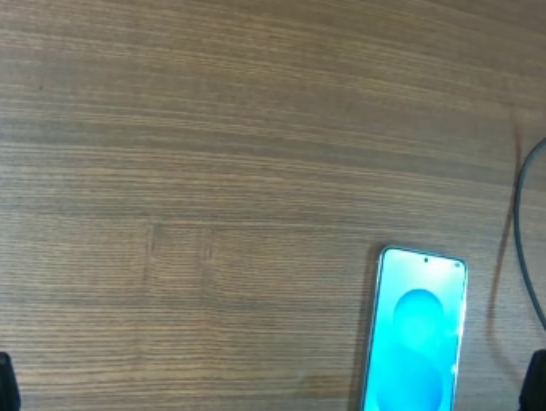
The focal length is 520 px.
1. Checking alignment with the phone located at (414, 359): does the arm go left or right?
Options: right | left
right
2. Still short of the phone located at (414, 359) after the jaws advance 90 millimeters straight ahead?
Options: Yes | No
Yes
